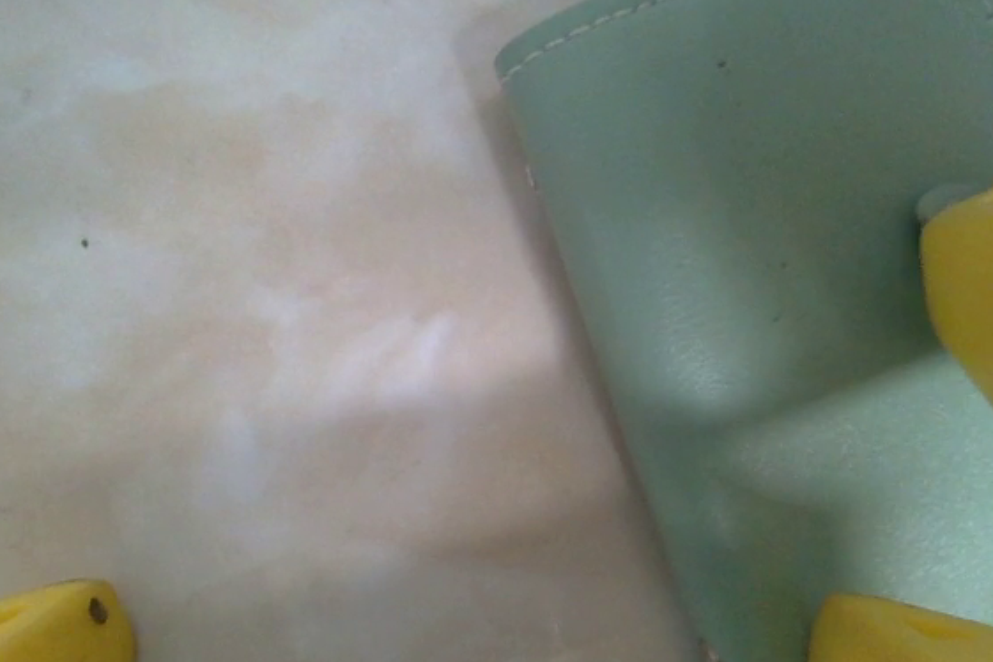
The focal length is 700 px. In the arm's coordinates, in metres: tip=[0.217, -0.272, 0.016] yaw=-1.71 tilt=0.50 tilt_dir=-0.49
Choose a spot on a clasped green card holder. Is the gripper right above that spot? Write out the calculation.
Clasped green card holder: at (740, 117)
Spot straight below the gripper: (457, 610)
Error right in the picture ≈ 0.032 m
Error up in the picture ≈ 0.065 m
Picture right, in the arm's axes = (cos(yaw), sin(yaw)) = (cos(-1.71), sin(-1.71)) = (-0.139, -0.990)
Picture up, in the arm's axes = (-sin(yaw), cos(yaw)) = (0.990, -0.139)
Move = error right × picture right + error up × picture up = 0.032 × (-0.139, -0.990) + 0.065 × (0.990, -0.139) = (0.060, -0.041) m
New position = tip + move = (0.217, -0.272) + (0.060, -0.041) = (0.277, -0.313) m
Length of the move = √(0.060² + (-0.041)²) = 0.073 m
Lined up (within 0.02 m)? 0.073 ≥ 0.02, so no
